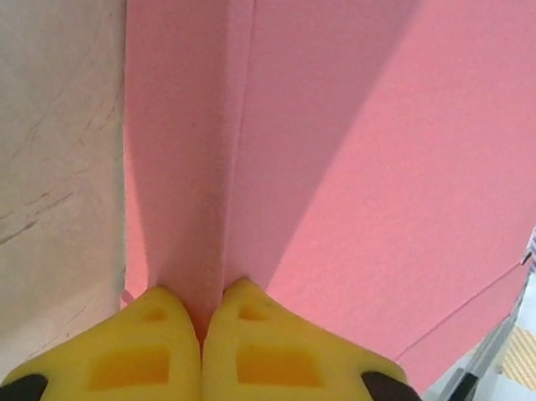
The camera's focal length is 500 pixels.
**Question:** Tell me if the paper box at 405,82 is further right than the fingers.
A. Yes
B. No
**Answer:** A

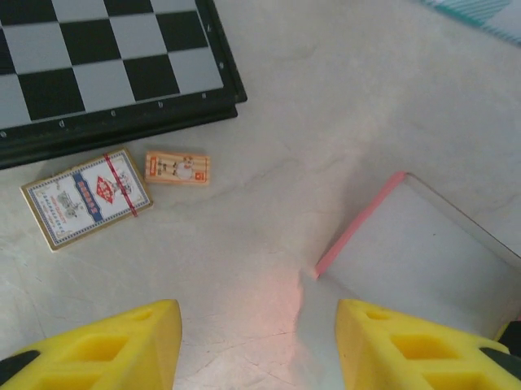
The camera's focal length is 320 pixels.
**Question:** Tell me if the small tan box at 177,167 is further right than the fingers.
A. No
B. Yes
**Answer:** A

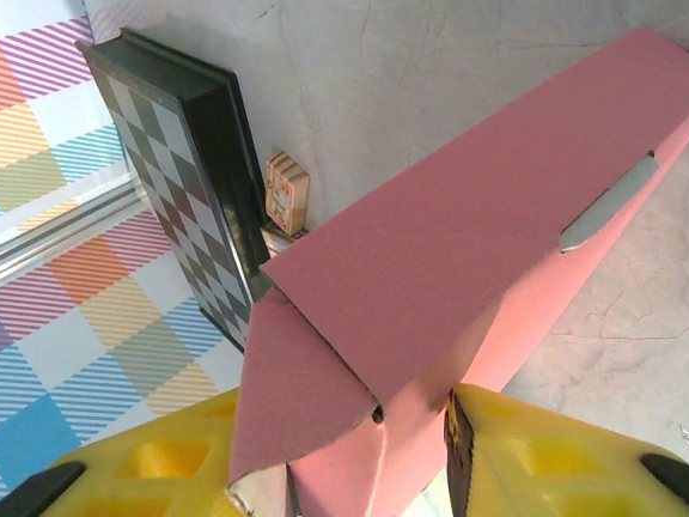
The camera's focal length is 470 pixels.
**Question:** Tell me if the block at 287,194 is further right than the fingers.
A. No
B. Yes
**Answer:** A

